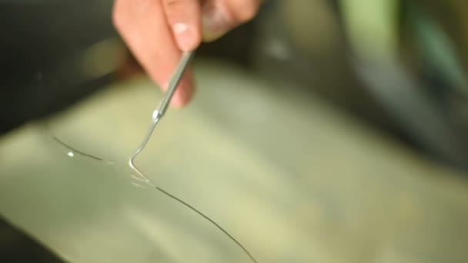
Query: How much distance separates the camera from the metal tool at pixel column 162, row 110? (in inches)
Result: 16.1
